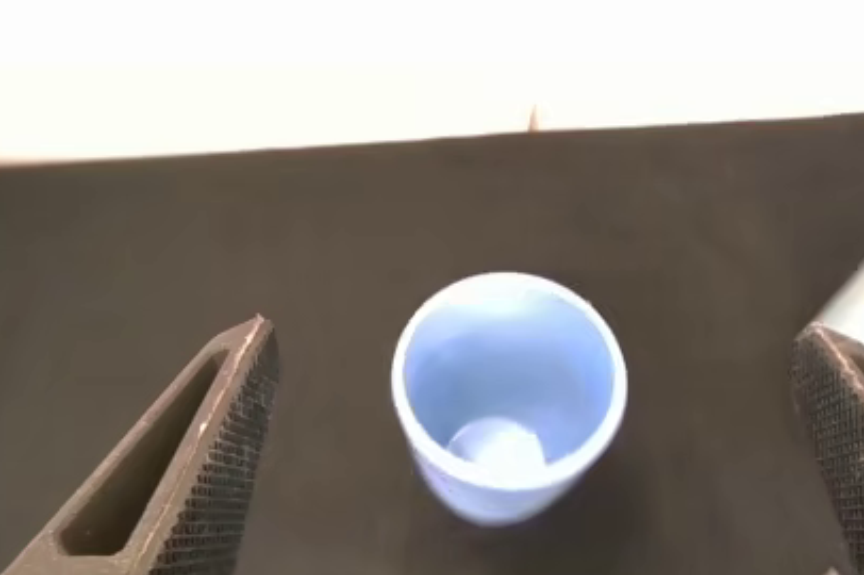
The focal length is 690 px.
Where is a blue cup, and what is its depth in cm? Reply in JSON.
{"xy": [509, 397], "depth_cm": 30.9}
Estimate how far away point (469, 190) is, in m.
0.390
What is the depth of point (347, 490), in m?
0.317
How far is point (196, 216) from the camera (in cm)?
38.5
